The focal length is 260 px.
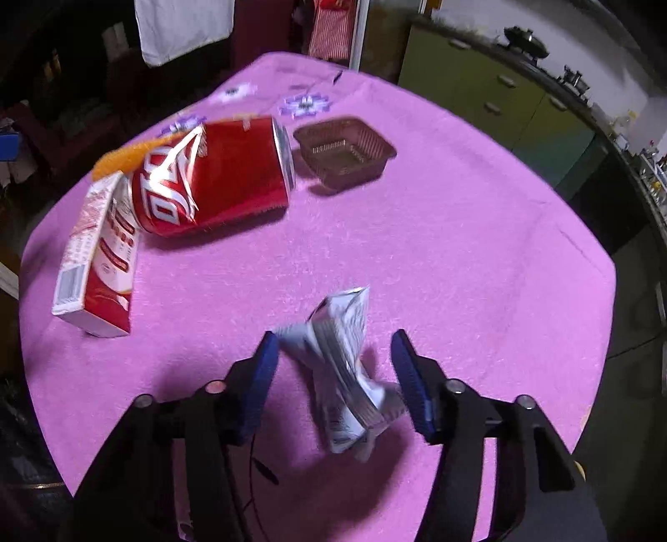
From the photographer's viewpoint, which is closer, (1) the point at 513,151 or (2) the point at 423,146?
(2) the point at 423,146

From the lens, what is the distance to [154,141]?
0.164m

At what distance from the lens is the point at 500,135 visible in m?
1.173

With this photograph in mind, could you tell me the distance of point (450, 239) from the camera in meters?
0.182

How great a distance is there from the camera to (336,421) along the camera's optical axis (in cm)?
11.3

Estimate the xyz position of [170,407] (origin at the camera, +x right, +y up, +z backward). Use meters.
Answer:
(-0.057, -0.047, -0.068)

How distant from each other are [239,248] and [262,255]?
0.018 metres

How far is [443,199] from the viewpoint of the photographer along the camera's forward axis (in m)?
0.199

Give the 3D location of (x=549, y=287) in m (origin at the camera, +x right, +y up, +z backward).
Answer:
(0.192, -0.011, -0.167)

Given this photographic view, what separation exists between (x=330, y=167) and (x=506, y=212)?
168 millimetres

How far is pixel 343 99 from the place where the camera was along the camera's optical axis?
264mm

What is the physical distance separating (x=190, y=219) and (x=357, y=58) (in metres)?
1.224

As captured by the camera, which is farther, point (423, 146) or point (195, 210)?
point (423, 146)

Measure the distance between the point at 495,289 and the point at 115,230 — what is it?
287 millimetres

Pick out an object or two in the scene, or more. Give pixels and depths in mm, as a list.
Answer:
- small brown ribbed plastic tray [344, 151]: 204 mm
- pink tablecloth [458, 250]: 178 mm
- dented red soda can [211, 179]: 144 mm
- crumpled silver foil wrapper [341, 366]: 110 mm

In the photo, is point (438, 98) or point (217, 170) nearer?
point (217, 170)

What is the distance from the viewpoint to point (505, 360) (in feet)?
0.468

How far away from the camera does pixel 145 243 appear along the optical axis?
16.5 centimetres
